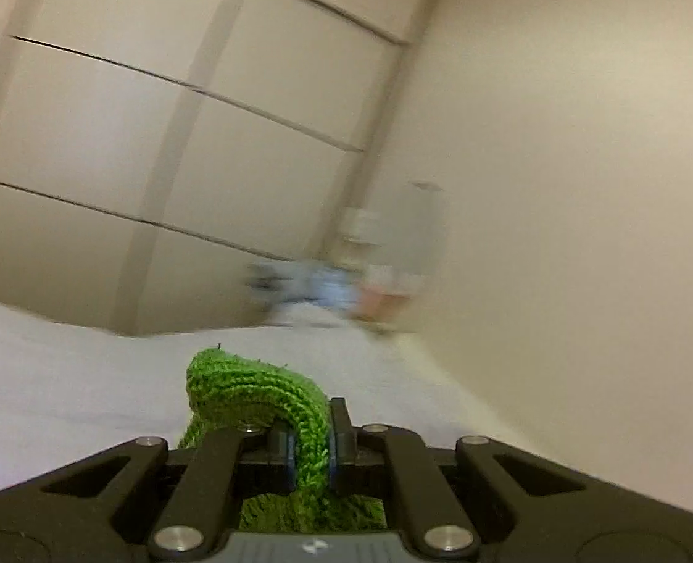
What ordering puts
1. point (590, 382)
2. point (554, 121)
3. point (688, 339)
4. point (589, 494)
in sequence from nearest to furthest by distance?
1. point (589, 494)
2. point (688, 339)
3. point (590, 382)
4. point (554, 121)

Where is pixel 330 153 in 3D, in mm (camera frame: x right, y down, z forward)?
(-71, -599, 2099)

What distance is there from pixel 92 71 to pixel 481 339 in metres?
1.790

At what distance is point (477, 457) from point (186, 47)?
204.8 cm

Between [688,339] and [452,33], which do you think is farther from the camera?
[452,33]

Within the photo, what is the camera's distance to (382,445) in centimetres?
10.1

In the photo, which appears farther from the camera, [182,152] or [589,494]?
[182,152]

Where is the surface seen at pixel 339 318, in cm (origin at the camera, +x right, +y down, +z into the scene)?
(-2.2, 10.7, 134.9)

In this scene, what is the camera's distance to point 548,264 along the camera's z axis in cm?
107.2

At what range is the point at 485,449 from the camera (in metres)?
0.091

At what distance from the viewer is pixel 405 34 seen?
1.966 metres

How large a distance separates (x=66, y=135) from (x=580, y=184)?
74.93 inches

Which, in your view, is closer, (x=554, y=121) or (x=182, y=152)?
(x=554, y=121)

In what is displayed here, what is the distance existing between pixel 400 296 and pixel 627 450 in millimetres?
845

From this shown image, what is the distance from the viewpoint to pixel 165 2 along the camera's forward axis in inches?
62.52

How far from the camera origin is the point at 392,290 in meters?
1.470

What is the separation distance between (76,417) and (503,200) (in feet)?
3.929

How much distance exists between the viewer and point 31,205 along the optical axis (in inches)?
65.08

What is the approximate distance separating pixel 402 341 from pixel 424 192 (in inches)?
19.89

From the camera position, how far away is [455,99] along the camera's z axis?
150.4 centimetres

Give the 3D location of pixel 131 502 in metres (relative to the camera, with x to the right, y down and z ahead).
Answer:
(-0.037, 0.038, 0.067)

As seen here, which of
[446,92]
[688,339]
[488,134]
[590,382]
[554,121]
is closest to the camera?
[688,339]

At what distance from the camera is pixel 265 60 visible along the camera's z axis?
185.4cm
